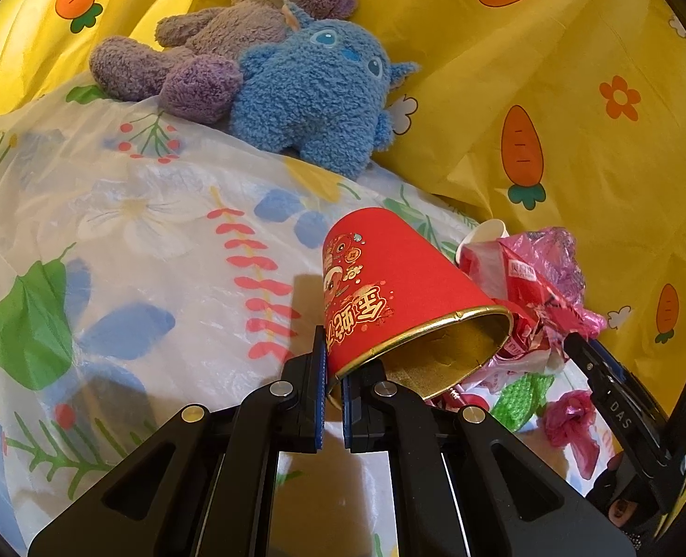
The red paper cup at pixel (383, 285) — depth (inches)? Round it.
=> Approx. 4 in
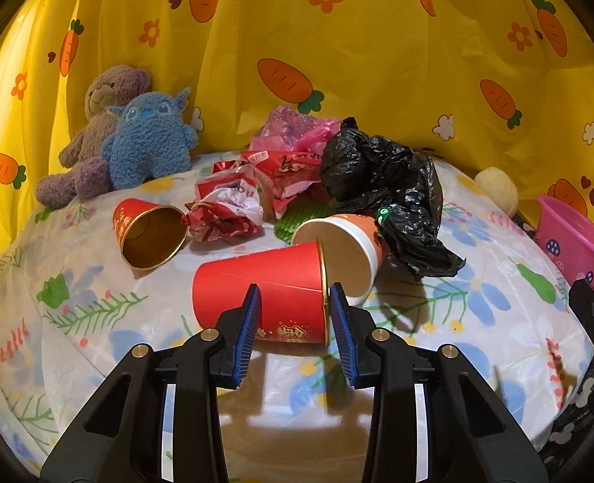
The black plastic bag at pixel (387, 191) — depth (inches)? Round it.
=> Approx. 7 in
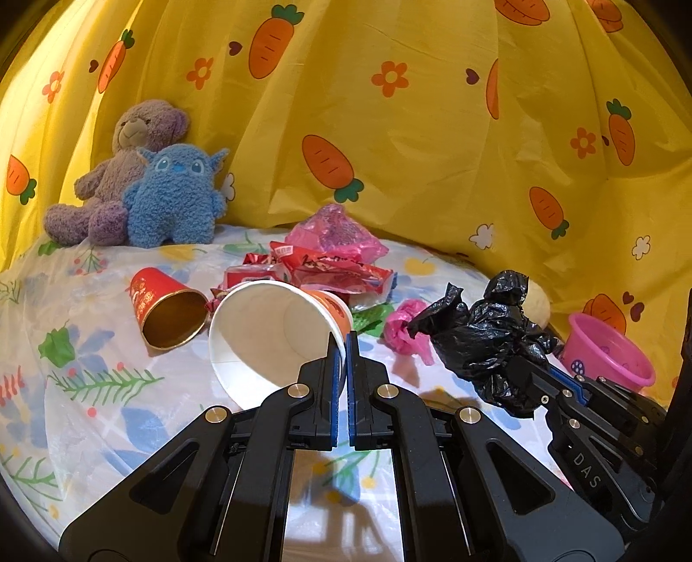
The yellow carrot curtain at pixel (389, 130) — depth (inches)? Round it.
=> Approx. 18 in
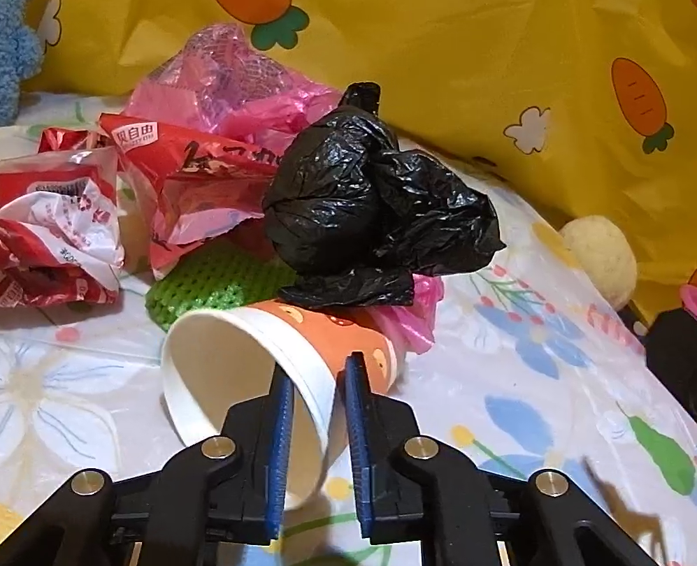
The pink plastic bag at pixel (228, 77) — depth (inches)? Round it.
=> Approx. 8 in
